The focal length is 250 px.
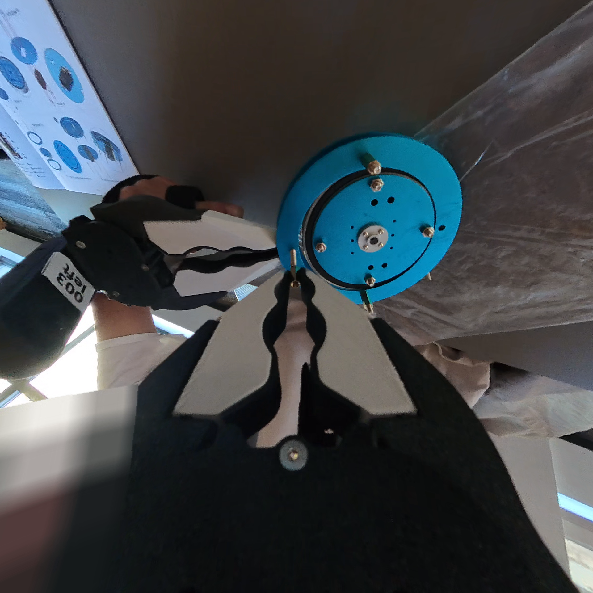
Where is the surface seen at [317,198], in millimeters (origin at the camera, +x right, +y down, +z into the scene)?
(13, -59, 149)

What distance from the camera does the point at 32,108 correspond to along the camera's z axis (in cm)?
29.2

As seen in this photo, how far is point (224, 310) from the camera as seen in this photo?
2117 mm

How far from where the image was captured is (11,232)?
3.406 metres

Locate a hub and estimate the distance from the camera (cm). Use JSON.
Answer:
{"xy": [373, 239], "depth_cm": 16.4}

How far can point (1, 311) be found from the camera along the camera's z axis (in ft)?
0.389

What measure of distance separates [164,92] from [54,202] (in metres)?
0.399

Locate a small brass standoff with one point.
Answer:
[293, 268]

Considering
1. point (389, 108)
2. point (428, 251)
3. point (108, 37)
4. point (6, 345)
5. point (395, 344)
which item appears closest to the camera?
point (395, 344)

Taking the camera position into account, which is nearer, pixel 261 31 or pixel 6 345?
pixel 6 345

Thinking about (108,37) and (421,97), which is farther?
(108,37)

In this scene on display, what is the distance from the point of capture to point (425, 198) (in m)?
0.146

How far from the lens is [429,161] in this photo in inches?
5.33

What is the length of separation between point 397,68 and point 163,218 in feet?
0.528

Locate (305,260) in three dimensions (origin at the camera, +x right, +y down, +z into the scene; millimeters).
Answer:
(6, -25, 174)

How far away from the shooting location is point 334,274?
0.182 metres

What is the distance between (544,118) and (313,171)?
11.6 centimetres

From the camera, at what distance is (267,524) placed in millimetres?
42

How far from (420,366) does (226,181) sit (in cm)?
23.6

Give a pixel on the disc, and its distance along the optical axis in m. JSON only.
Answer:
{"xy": [401, 179], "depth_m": 0.139}
